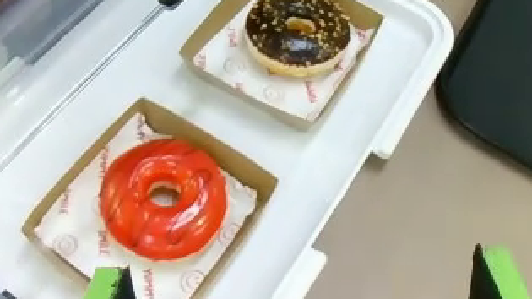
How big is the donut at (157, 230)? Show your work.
Actual span ≈ 9.0 cm
Edges: (100, 199), (227, 199)
Apparent span = 227 − 100 = 127 px
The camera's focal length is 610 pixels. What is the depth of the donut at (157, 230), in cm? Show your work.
Distance = focal length × actual span ÷ apparent span = 610 × 9.0 ÷ 127 = 43.2 cm
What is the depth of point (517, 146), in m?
0.52
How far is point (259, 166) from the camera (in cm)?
44.4
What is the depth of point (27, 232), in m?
0.40
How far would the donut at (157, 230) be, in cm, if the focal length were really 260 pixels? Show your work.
Distance = focal length × actual span ÷ apparent span = 260 × 9.0 ÷ 127 = 18.4 cm
